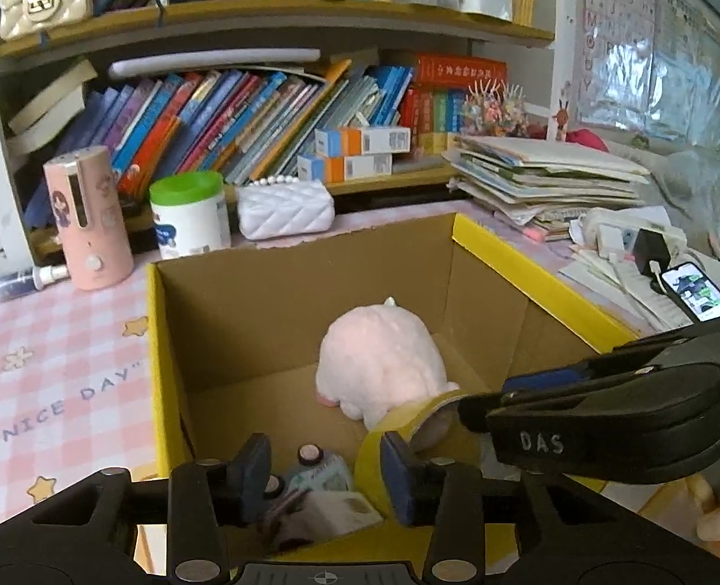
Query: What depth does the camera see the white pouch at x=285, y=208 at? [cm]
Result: 55.2
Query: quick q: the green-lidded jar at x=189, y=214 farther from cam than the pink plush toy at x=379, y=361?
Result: yes
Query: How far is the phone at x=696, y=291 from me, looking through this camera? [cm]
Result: 44.8
